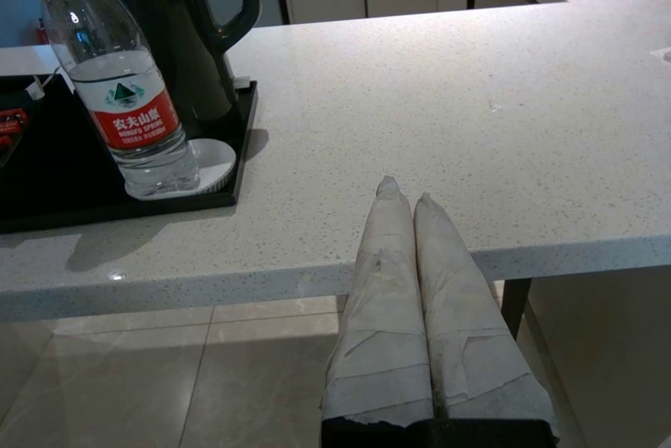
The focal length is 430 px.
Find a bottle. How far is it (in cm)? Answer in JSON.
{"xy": [98, 42], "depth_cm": 28.5}
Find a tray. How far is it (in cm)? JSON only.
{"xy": [57, 186], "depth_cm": 38.0}
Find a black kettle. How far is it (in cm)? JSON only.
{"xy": [189, 42], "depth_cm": 39.5}
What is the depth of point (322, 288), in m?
0.305
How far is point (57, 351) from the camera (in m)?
1.290
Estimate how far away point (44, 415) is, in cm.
115.6
